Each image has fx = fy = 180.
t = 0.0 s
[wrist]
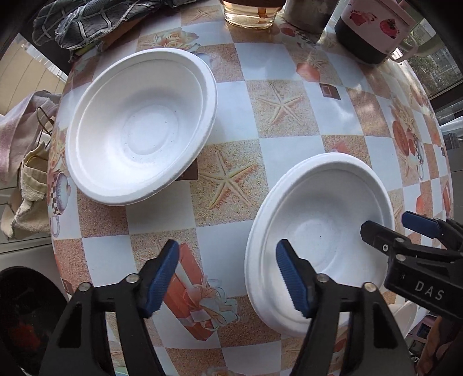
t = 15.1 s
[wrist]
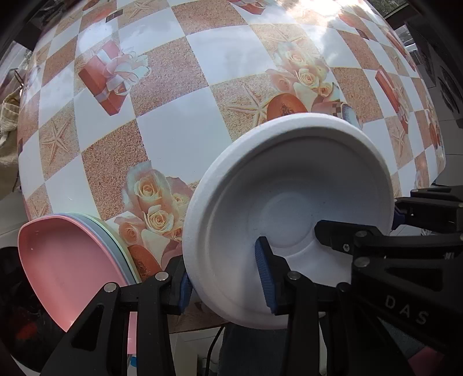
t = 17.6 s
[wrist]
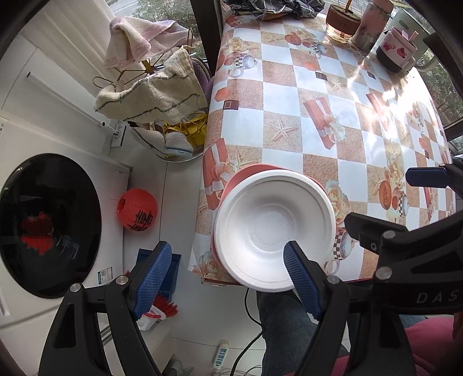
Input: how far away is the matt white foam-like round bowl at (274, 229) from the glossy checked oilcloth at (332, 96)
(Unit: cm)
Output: 26.5cm
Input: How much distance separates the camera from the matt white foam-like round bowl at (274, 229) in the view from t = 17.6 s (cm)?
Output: Somewhere near 21.5cm.
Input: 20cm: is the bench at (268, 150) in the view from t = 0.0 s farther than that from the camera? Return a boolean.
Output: False
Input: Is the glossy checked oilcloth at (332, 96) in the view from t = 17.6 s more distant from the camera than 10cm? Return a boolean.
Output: True
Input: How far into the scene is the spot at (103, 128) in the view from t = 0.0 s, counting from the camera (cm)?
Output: Approximately 12.7cm.
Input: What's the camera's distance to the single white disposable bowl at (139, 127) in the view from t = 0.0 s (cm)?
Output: I'd say 14.1cm.
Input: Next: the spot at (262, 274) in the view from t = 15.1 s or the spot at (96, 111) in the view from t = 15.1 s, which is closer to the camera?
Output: The spot at (262, 274) in the view from t = 15.1 s, it seems.
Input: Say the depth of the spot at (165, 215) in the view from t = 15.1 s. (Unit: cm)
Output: Close to 13.4cm.
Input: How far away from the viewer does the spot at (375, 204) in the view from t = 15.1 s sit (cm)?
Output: The spot at (375, 204) in the view from t = 15.1 s sits about 8.7cm away.
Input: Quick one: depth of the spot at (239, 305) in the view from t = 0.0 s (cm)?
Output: It's roughly 13.5cm from the lens.
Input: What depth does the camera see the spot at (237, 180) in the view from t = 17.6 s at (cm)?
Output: Somewhere near 20.9cm.
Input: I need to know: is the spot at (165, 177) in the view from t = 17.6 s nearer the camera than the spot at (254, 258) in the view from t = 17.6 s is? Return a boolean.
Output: False
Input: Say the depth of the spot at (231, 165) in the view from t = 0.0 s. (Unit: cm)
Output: The depth is 14.0cm.
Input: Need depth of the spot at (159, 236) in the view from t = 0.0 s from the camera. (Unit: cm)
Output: The spot at (159, 236) in the view from t = 0.0 s sits about 13.8cm away.
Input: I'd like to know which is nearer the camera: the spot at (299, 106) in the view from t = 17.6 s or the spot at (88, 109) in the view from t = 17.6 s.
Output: The spot at (299, 106) in the view from t = 17.6 s, it seems.
